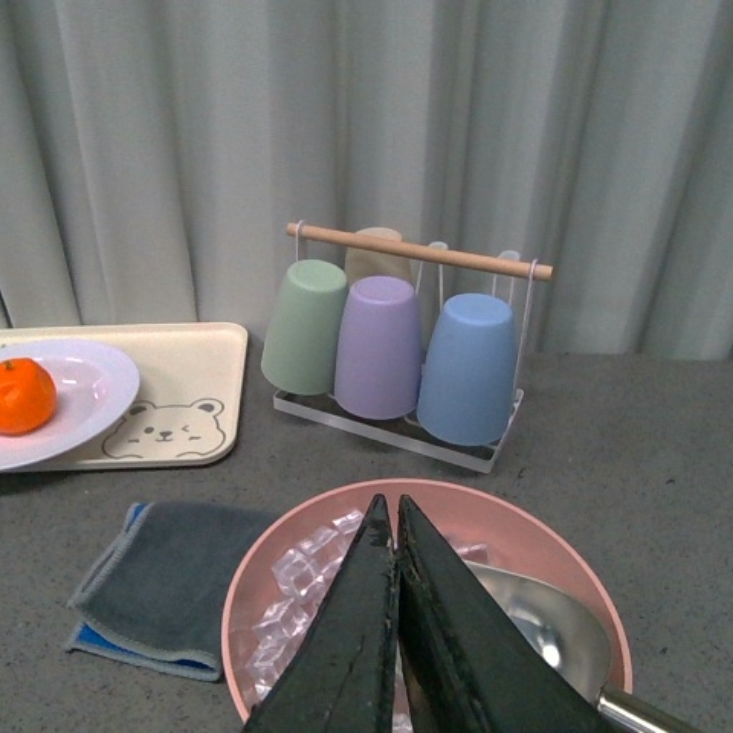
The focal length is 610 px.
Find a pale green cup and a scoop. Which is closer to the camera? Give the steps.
Pale green cup: pixel (306, 319), depth ≈ 52.7 cm
Scoop: pixel (555, 622), depth ≈ 30.1 cm
Compare the depths: 30.1 < 52.7
Answer: scoop
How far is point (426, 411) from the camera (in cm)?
50.8
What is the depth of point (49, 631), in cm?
41.3
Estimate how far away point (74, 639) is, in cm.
40.3
